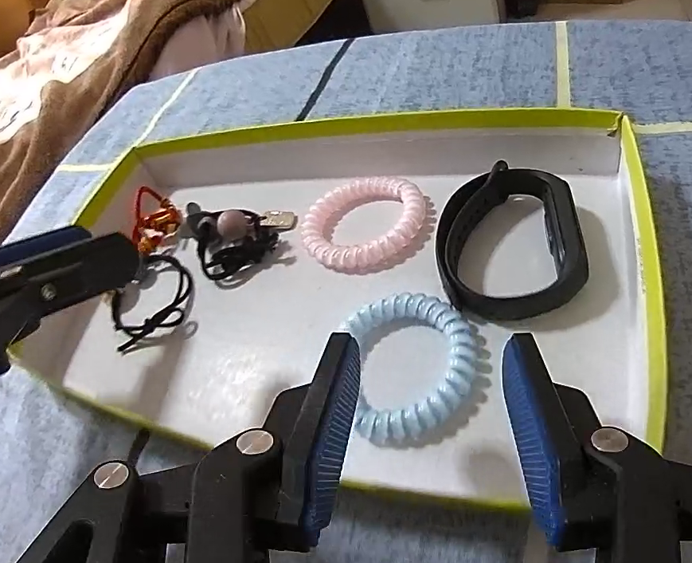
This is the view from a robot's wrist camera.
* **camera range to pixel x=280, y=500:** 0.074 meters
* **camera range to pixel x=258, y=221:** 0.226 meters
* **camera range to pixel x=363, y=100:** 0.275 meters
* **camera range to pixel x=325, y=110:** 0.281 meters
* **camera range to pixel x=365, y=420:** 0.154 meters
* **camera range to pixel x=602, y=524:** 0.063 meters
